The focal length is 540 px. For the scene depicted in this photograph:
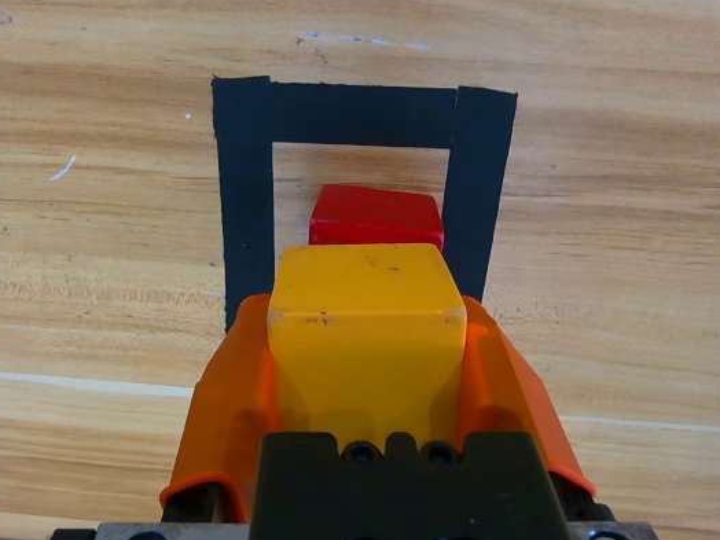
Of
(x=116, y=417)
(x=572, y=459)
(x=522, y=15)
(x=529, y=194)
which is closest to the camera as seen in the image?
(x=572, y=459)

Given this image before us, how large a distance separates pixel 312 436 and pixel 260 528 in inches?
0.71

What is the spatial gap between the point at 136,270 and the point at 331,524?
169 millimetres

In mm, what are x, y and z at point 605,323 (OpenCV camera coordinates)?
(96, 21, 214)

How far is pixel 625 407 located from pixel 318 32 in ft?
0.632

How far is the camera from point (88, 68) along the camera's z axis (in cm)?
18.2

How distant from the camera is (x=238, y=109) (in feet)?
0.610

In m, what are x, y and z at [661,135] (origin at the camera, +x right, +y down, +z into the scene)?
(0.101, -0.045, 0.184)

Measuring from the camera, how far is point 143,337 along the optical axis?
0.737ft

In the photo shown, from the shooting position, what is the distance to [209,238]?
8.09 inches

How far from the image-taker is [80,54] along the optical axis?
0.180 metres

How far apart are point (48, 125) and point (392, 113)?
123 millimetres

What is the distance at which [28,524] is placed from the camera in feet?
0.902

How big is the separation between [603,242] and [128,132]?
0.581ft

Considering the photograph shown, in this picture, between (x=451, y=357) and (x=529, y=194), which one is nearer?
(x=451, y=357)

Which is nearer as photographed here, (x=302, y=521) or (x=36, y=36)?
(x=302, y=521)

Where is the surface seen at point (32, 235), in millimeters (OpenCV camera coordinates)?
(-130, -14, 207)

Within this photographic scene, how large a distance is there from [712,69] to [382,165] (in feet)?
0.357

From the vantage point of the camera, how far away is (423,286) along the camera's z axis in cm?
12.6

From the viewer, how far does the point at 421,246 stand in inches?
5.63

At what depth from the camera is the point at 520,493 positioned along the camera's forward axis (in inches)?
2.94

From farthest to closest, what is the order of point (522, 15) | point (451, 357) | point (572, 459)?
point (522, 15) > point (451, 357) > point (572, 459)
